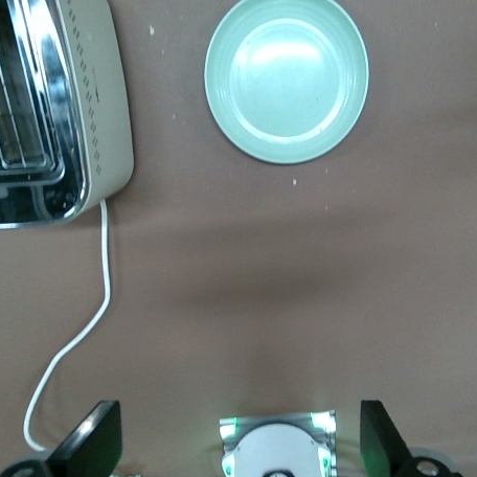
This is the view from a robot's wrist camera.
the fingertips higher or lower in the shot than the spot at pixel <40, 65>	lower
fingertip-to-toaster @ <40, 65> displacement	17.6 cm to the left / 20.2 cm up / 18.2 cm forward
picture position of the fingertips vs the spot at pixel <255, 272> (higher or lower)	lower
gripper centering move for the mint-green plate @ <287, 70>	3.3 cm to the right / 26.1 cm up
